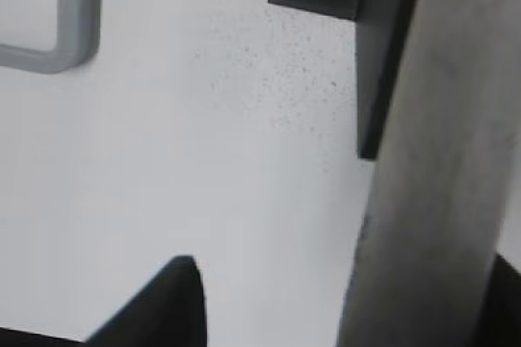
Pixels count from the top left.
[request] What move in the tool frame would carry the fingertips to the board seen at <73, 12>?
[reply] 3.3 inches left, 1.3 inches up, 4.8 inches forward
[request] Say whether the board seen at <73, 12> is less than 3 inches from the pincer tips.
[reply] no
